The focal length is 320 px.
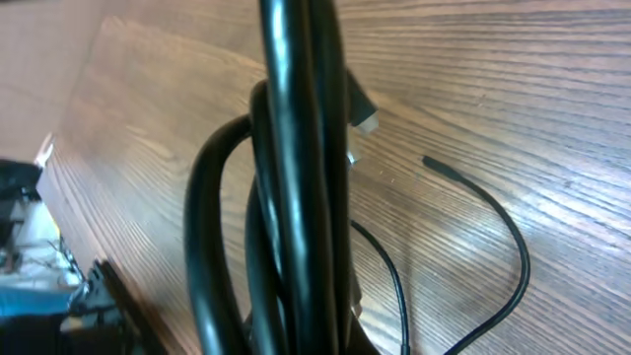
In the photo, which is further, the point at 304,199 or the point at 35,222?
the point at 35,222

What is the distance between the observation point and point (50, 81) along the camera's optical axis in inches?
27.49

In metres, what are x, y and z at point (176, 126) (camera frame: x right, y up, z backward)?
(-0.196, 0.071, -0.460)

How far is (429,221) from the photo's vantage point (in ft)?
0.812

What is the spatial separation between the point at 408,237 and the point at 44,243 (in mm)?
3449

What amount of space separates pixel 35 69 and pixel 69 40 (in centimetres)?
9.2

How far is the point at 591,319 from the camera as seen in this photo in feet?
0.615

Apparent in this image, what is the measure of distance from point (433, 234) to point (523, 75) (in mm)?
133

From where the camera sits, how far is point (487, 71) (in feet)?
0.800

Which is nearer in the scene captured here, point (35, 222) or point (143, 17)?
point (143, 17)

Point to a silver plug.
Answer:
(368, 123)

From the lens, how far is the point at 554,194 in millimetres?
207

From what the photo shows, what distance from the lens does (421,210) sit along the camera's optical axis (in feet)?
0.828

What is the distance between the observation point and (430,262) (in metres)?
0.242

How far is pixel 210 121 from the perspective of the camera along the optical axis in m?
0.418

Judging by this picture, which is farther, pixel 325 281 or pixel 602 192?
pixel 602 192

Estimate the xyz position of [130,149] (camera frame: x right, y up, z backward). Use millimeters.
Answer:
(-299, 44, -522)

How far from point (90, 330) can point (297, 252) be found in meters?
0.426
